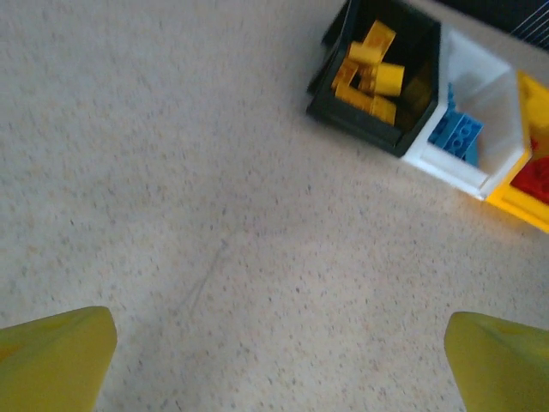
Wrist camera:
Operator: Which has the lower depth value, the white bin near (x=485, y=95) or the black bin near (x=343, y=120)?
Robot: The black bin.
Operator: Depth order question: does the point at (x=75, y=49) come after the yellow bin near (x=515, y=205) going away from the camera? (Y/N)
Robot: N.
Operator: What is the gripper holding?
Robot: The gripper isn't holding anything.
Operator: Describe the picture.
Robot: Two yellow gripper fingers are over a speckled surface, with black, white and yellow bins of toy bricks in a row at the upper right.
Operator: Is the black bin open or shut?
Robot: The black bin is open at the top.
